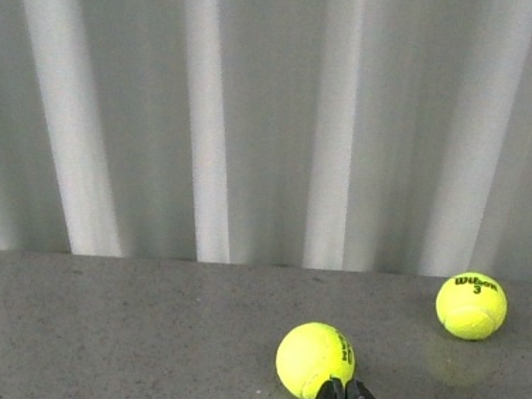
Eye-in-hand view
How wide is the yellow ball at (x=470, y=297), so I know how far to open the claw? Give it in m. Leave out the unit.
0.068

